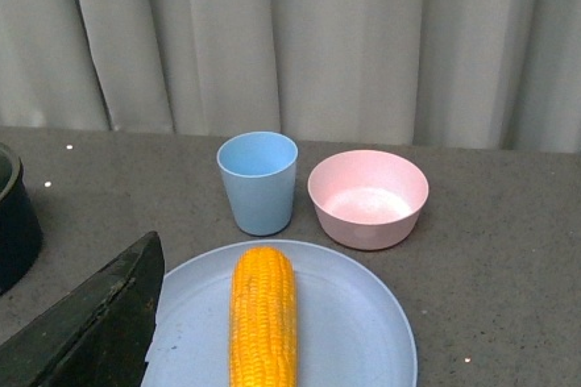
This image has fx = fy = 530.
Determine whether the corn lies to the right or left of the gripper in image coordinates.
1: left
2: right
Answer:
1: left
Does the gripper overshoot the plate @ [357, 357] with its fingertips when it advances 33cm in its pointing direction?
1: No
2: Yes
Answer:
2: Yes
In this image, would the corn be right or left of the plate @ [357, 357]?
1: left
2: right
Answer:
1: left
